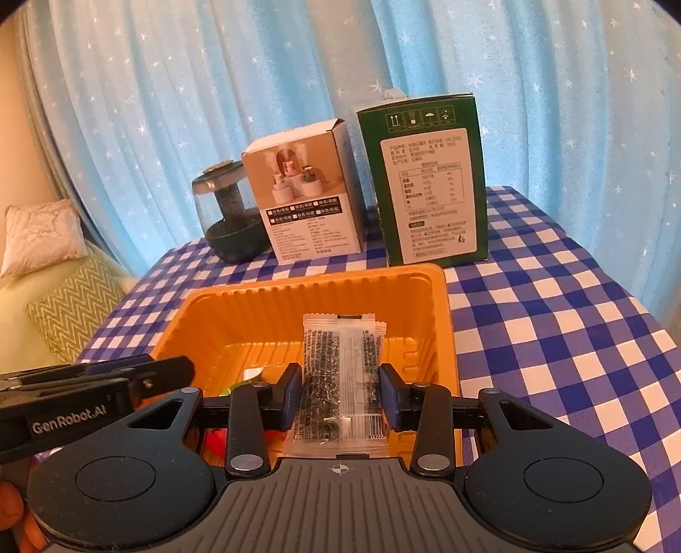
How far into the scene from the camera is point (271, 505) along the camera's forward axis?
45 mm

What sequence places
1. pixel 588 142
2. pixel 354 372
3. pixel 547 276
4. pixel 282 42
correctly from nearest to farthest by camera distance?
1. pixel 354 372
2. pixel 547 276
3. pixel 588 142
4. pixel 282 42

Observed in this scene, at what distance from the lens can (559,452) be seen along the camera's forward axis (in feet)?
0.168

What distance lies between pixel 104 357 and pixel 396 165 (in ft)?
1.621

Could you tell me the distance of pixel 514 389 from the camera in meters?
0.227

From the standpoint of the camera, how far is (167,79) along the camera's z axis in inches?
24.60

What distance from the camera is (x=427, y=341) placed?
244 millimetres

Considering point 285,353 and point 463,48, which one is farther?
point 463,48

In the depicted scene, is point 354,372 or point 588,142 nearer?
point 354,372

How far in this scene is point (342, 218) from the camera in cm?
43.1

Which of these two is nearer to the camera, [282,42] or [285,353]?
[285,353]

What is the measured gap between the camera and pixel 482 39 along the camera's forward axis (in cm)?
38.5

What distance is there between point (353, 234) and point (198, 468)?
0.413 meters

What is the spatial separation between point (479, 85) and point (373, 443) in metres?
0.605

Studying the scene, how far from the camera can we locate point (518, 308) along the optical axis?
0.953 ft

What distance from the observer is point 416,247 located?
0.362 meters

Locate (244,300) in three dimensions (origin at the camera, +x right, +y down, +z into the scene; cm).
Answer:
(-9.9, 0.6, 32.0)

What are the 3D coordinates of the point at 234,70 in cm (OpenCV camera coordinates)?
(-24.2, -51.4, 57.0)

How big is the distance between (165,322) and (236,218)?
8.11 inches

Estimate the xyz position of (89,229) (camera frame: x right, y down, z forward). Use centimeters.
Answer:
(-112.6, -29.4, 108.7)

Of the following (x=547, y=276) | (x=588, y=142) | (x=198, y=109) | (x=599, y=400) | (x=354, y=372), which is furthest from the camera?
(x=198, y=109)

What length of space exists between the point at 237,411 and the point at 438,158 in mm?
310

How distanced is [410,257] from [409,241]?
0.071 feet
